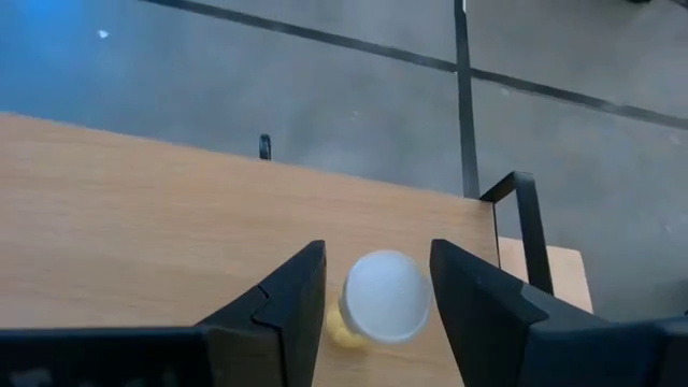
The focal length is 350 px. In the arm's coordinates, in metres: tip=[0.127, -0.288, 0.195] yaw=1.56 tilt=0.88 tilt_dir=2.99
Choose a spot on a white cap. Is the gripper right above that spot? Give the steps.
White cap: pixel (414, 296)
Going straight down, the gripper lands at: (384, 253)
Gap right in the picture: about 0.008 m
Gap up in the picture: about -0.014 m
Picture right, in the arm's axes = (cos(yaw), sin(yaw)) = (cos(1.56), sin(1.56)) = (0.011, 1.000)
Picture up, in the arm's axes = (-sin(yaw), cos(yaw)) = (-1.000, 0.011)
Move = gap right * picture right + gap up * picture up = 0.008 * (0.011, 1.000) + (-0.014) * (-1.000, 0.011) = (0.014, 0.008) m
New position = tip + move = (0.127, -0.288) + (0.014, 0.008) = (0.141, -0.280) m
Distance to move = sqrt(0.014^2 + 0.008^2) = 0.016 m
Lined up (within 0.02 m)? 0.016 < 0.02, so yes
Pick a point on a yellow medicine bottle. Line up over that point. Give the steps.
Yellow medicine bottle: pixel (384, 299)
Going straight down, the gripper lands at: (384, 253)
Gap right in the picture: about -0.002 m
Gap up in the picture: about -0.015 m
Picture right, in the arm's axes = (cos(yaw), sin(yaw)) = (cos(1.56), sin(1.56)) = (0.011, 1.000)
Picture up, in the arm's axes = (-sin(yaw), cos(yaw)) = (-1.000, 0.011)
Move = gap right * picture right + gap up * picture up = -0.002 * (0.011, 1.000) + (-0.015) * (-1.000, 0.011) = (0.015, -0.002) m
New position = tip + move = (0.127, -0.288) + (0.015, -0.002) = (0.142, -0.290) m
Distance to move = sqrt(0.015^2 + (-0.002)^2) = 0.015 m
Already lined up (within 0.02 m)? 0.015 < 0.02, so yes
